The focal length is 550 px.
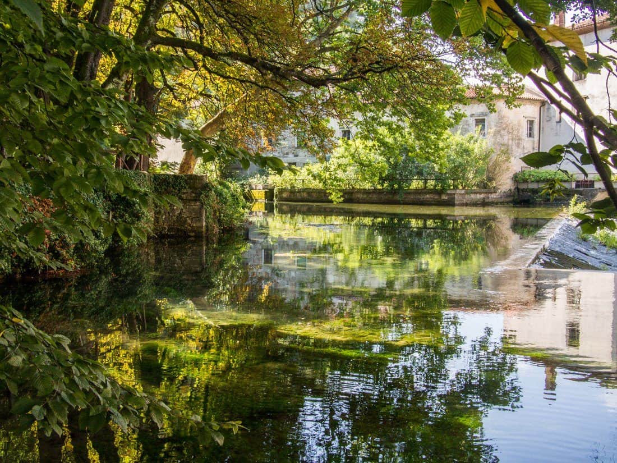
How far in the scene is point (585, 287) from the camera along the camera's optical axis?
8781 mm

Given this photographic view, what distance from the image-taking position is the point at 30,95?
2113mm

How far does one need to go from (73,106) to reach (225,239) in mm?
13056

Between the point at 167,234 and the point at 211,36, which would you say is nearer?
the point at 211,36

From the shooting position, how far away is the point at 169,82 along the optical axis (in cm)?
1691

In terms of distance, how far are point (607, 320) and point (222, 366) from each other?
4.77m

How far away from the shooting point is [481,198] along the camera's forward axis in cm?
3444

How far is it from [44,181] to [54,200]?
9cm

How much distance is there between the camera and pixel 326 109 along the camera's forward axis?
11320 millimetres

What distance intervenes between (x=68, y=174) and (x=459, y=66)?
36.1 feet

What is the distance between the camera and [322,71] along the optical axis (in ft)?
42.4

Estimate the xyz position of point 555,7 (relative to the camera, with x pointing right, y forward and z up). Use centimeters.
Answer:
(141, 314, 128)

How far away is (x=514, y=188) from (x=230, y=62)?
2836 cm

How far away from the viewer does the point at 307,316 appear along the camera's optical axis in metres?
6.88

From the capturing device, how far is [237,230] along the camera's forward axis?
56.7 ft

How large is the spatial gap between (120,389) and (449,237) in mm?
15156

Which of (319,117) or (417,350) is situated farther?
(319,117)

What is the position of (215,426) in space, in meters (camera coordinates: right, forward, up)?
(-0.39, 2.28, -0.81)

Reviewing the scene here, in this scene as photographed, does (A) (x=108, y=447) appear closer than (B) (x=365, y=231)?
Yes

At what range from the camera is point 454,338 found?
5.86 metres

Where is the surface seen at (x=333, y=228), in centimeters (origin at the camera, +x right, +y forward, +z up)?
(87, 1916, 12)

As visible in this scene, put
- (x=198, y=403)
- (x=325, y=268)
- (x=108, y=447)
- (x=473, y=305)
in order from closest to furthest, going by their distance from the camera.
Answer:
(x=108, y=447) → (x=198, y=403) → (x=473, y=305) → (x=325, y=268)

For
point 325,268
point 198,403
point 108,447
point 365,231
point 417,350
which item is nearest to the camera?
point 108,447
